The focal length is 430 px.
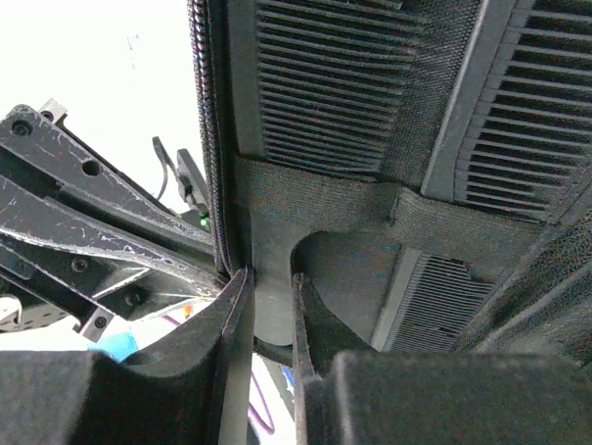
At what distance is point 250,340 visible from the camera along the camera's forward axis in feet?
0.377

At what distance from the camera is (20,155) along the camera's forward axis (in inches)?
6.85

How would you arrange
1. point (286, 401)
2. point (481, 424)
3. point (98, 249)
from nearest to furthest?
point (481, 424) < point (98, 249) < point (286, 401)

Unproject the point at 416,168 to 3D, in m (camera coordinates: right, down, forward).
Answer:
(0.028, -0.012, 0.098)

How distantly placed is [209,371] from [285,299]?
0.083 metres

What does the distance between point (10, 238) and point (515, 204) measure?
189 mm

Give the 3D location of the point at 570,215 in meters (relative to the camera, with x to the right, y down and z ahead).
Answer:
(0.061, -0.002, 0.093)

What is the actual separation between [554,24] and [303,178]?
60 millimetres

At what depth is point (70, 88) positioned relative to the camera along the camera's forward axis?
549 mm

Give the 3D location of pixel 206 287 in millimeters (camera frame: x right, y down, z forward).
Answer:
(-34, 25, 161)

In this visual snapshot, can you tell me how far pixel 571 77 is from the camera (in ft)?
0.248

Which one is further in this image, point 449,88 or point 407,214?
point 407,214

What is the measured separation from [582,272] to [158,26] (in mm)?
456

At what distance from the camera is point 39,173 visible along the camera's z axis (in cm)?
17.6

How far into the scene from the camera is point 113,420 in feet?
0.123

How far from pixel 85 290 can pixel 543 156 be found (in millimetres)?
186

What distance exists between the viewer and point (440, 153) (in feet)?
0.301

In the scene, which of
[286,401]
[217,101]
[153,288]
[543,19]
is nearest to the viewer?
[543,19]

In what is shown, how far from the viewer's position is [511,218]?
9.8 cm

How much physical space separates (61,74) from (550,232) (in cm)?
58.9

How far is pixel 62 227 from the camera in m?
0.167

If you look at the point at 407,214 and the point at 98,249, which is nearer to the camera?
the point at 407,214

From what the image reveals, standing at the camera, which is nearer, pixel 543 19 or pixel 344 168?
pixel 543 19
